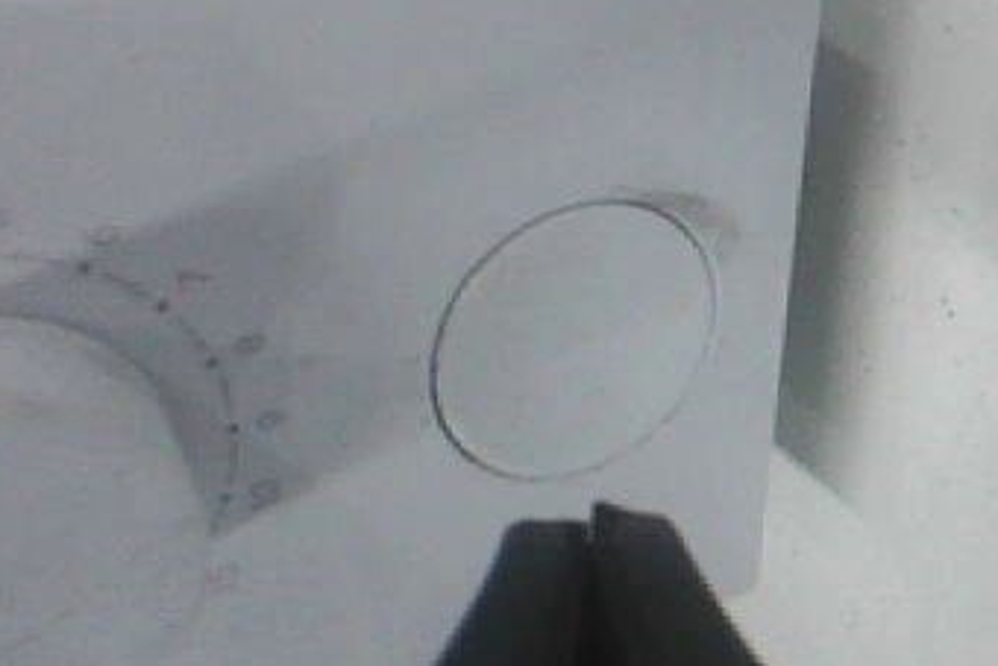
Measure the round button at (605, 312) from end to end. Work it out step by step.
Real size ≈ 3.7 cm
Opposite edges: (453, 442), (694, 236)
Size in the image = √((694 − 453)² + (442 − 236)²) = 317 px
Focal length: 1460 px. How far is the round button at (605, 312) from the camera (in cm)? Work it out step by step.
Depth = focal length × real size / size in the image = 1460 × 3.7 / 317 = 17.0 cm
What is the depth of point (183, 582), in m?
0.140
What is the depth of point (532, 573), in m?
0.104
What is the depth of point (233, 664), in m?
0.168
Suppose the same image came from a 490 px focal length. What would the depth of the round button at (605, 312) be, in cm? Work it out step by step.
Depth = focal length × real size / size in the image = 490 × 3.7 / 317 = 5.7 cm
